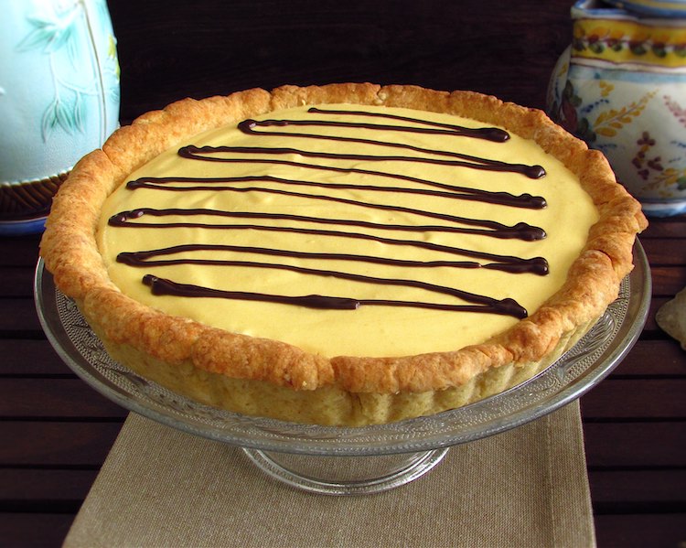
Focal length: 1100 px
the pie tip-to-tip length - 11.1 in
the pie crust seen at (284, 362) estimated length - 9.9 in
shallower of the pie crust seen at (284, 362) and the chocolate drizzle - the pie crust
